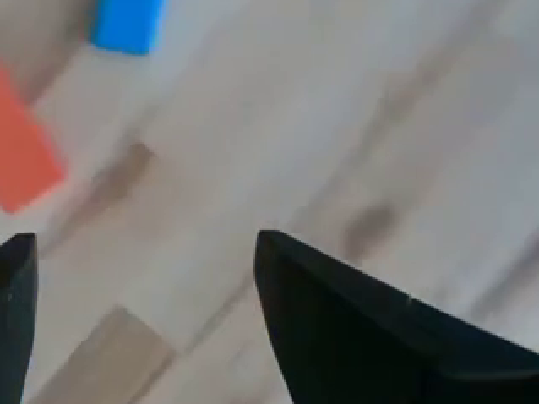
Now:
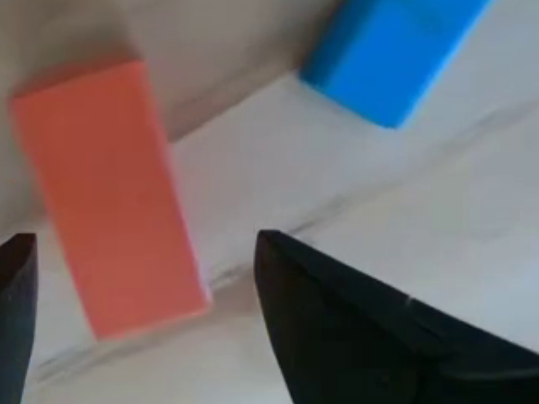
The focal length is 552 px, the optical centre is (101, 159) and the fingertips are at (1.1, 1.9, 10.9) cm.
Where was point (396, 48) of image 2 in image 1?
[128, 8]
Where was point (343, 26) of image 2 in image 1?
[100, 6]
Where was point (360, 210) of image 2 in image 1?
[160, 114]
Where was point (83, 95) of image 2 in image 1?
out of view
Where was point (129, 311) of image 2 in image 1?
[21, 193]
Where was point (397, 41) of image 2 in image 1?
[127, 4]
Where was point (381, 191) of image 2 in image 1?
[166, 98]
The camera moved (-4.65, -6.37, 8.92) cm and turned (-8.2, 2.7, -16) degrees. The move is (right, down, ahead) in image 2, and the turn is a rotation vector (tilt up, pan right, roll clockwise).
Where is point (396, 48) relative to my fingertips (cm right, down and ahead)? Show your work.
In image 1: (128, 8)
Lens distortion: small
Corrected for the turn = (128, 8) rotated by (8.2, -2.7, 16) degrees = (157, -69)
Parallax in x = 157 - 396 = -239 px
Pixels from centre = 157 - 101 = 56 px
Depth = (focal length * move right - pixels from centre * move ahead) / parallax = (552 * (-4.65) - 56 * 8.92) / (-239) = (-2566.8 - 499.52) / (-239) = -3066.32 / (-239) = 12.8 cm
Right of the camera = (x - centre x) * depth / focal length = (396 - 101) * 12.8 / 552 = 6.8 cm
Down from the camera = (y - centre y) * depth / focal length = (48 - 159) * 12.8 / 552 = -2.6 cm
Offset = (right, down, depth) - fingertips = (6.8, -2.6, 12.8) - (1.1, 1.9, 10.9) = (5.7, -4.5, 1.9) cm
If I closed now, would that point be between the fingertips? no
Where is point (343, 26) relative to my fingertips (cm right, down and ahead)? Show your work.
In image 1: (100, 6)
Lens distortion: small
Corrected for the turn = (100, 6) rotated by (8.2, -2.7, 16) degrees = (129, -80)
Parallax in x = 129 - 343 = -214 px
Pixels from centre = 129 - 101 = 28 px
Depth = (focal length * move right - pixels from centre * move ahead) / parallax = (552 * (-4.65) - 28 * 8.92) / (-214) = (-2566.8 - 249.76) / (-214) = -2816.56 / (-214) = 13.2 cm
Right of the camera = (x - centre x) * depth / focal length = (343 - 101) * 13.2 / 552 = 5.8 cm
Down from the camera = (y - centre y) * depth / focal length = (26 - 159) * 13.2 / 552 = -3.2 cm
Offset = (right, down, depth) - fingertips = (5.8, -3.2, 13.2) - (1.1, 1.9, 10.9) = (4.7, -5.1, 2.3) cm
If I closed now, would that point be between the fingertips? no
